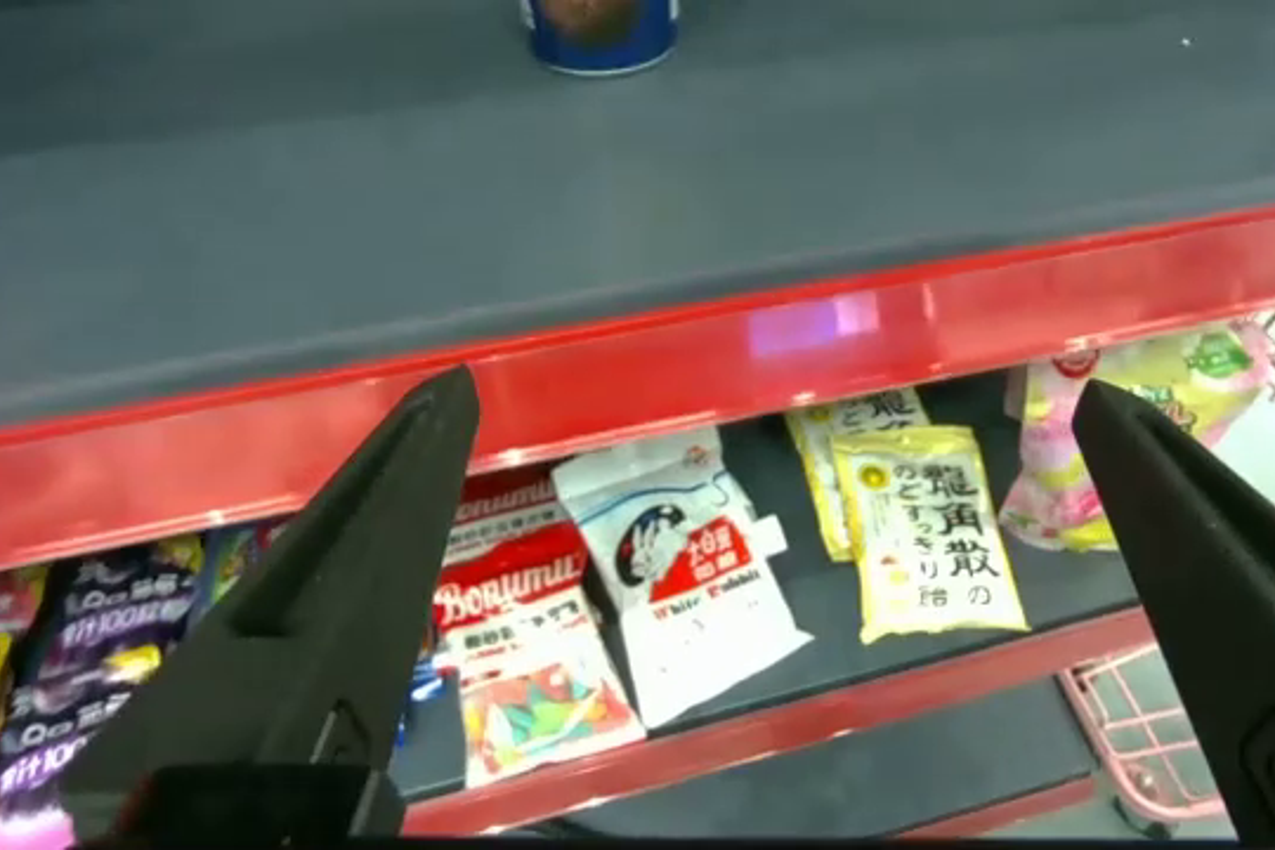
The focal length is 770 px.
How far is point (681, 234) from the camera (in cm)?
25.1
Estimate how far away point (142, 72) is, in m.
0.342
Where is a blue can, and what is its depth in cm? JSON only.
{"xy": [596, 36], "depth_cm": 31.2}
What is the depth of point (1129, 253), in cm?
25.9
